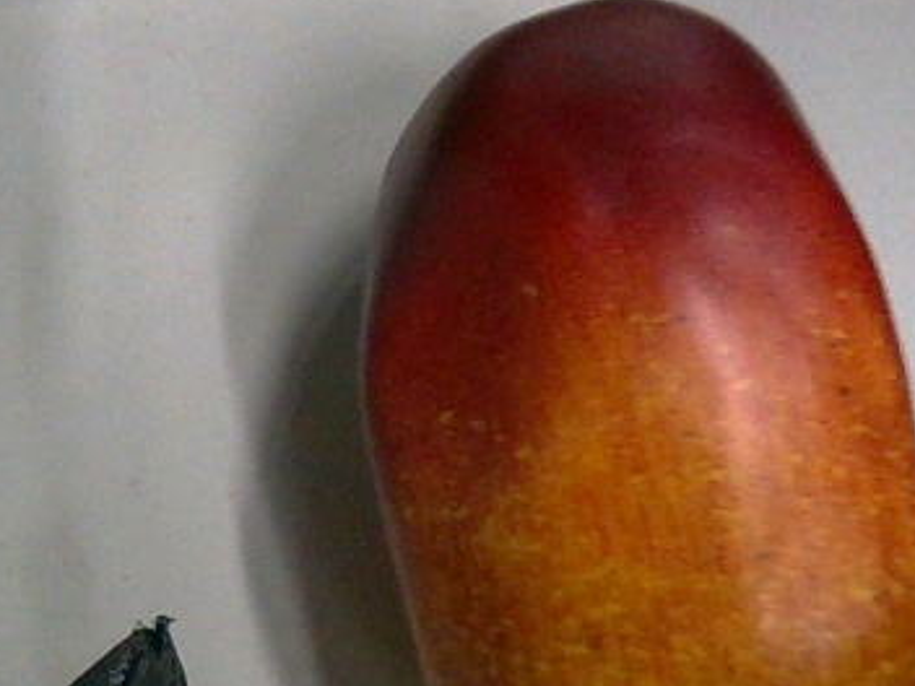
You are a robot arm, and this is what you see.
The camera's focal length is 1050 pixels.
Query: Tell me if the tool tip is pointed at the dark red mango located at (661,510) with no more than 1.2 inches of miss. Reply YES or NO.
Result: YES
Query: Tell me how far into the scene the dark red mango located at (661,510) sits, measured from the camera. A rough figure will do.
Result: The dark red mango located at (661,510) appears at a camera distance of 4 inches.
